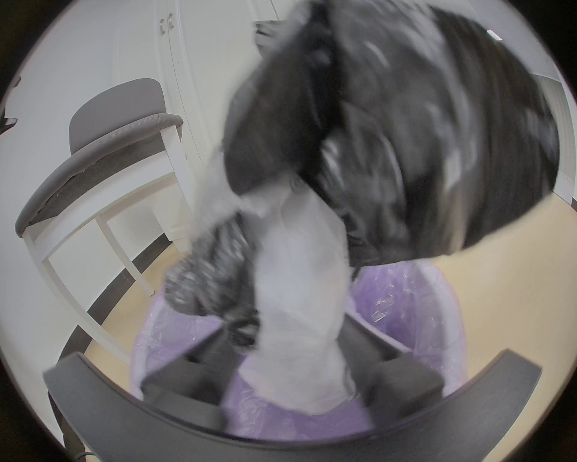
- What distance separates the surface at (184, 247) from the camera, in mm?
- It's roughly 736 mm from the lens.
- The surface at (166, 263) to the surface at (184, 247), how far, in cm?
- They're about 13.1 cm apart.
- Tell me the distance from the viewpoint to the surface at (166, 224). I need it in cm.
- Approximately 66.3 cm.
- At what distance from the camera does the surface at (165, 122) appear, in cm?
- The depth is 15.7 cm.
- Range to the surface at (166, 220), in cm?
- It's 64.7 cm away.
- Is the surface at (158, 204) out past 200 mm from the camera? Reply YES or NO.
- YES
